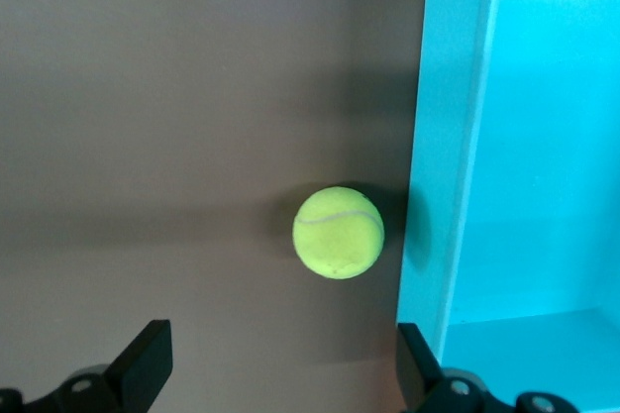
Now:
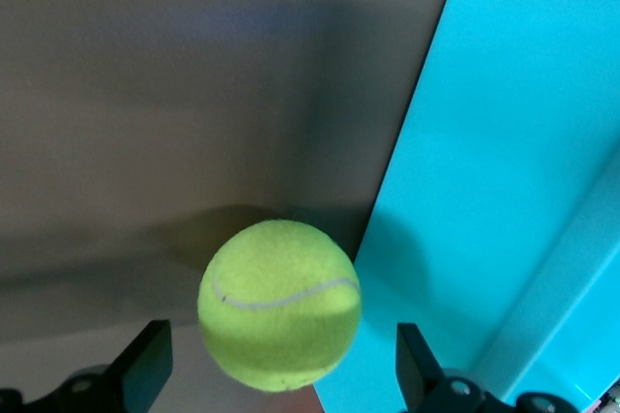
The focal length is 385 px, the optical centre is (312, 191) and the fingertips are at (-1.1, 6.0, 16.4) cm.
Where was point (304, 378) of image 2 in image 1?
[341, 263]
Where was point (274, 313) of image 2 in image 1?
[320, 224]
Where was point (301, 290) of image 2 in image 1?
[334, 213]
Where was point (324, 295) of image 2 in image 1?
[347, 217]
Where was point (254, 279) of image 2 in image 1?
[312, 209]
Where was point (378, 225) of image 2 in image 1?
[411, 198]
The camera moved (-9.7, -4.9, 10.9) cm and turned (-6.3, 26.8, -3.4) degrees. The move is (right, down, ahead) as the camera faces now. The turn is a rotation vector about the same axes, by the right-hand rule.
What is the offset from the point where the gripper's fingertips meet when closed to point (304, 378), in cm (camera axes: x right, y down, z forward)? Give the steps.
In image 1: (341, 263)
Lens distortion: small
Corrected for the turn = (341, 263) rotated by (6.3, -26.8, 3.4) degrees = (150, 219)
Shift in y = 219 − 378 = -159 px
Pixels from centre = 219 − 191 = 28 px
Depth = (focal length × move down − pixels from centre × move ahead) / shift = (385 × (-4.9) − 28 × 10.9) / (-159) = (-1886.5 − 305.2) / (-159) = -2191.7 / (-159) = 13.8 cm
Right of the camera = (x − centre x) × depth / focal length = (304 − 312) × 13.8 / 385 = -0.3 cm
Down from the camera = (y − centre y) × depth / focal length = (378 − 191) × 13.8 / 385 = 6.7 cm
Offset = (right, down, depth) − fingertips = (-0.3, 6.7, 13.8) − (-1.1, 6.0, 16.4) = (0.8, 0.7, -2.6) cm
Would closing now pinch that exact spot? maybe
